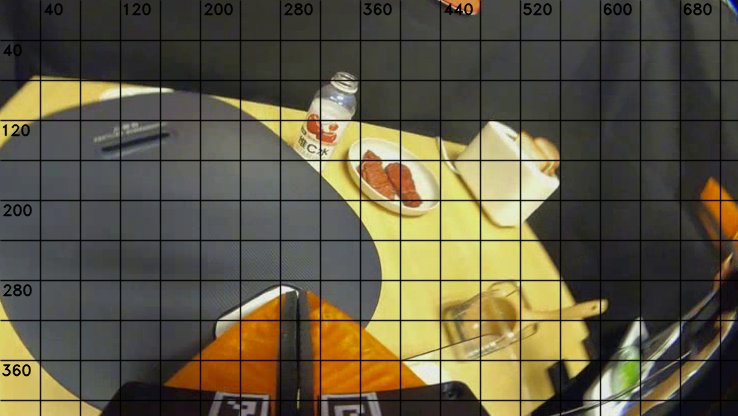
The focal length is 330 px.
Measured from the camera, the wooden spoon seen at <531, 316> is 13.1 in away.
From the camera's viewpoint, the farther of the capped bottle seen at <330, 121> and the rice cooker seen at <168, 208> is the capped bottle.
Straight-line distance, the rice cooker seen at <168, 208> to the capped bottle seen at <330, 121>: 11.8 in.
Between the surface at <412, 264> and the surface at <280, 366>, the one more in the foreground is the surface at <280, 366>.
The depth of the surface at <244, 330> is 4.3 in.
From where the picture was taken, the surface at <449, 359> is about 14.2 in away.
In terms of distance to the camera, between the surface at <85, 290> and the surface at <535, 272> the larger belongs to the surface at <535, 272>.
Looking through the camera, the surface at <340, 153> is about 23.6 in away.
